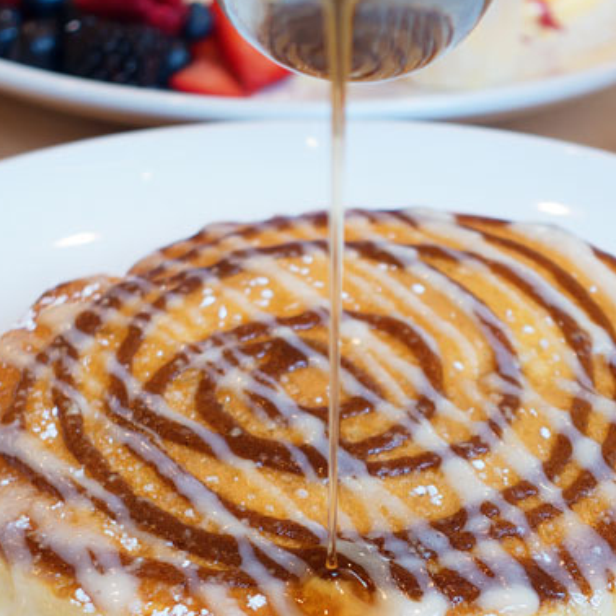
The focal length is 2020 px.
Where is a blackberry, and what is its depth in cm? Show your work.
Location: (114, 51)
Edges: (62, 43), (165, 59)
Apparent size = √((165 − 62)² + (59 − 43)²) = 104 px
Physical size ≈ 2.4 cm
Distance = focal length × physical size ÷ apparent size = 2020 × 2.4 ÷ 104 = 46.6 cm
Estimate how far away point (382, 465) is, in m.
0.328
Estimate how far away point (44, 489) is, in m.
0.326
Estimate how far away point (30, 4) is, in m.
0.480
